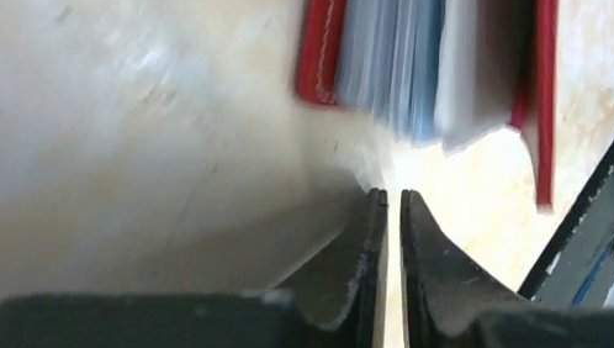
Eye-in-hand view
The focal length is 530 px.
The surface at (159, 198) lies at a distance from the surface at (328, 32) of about 5.0 cm.
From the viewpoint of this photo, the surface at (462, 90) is 11.3 cm away.
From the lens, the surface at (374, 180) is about 15.1 cm away.
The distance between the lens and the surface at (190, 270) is 11.6 cm.
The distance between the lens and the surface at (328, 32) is 11.9 cm.
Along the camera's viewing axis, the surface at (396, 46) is 11.2 cm out.
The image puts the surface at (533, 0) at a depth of 11.9 cm.
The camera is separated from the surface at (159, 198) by 10.6 cm.
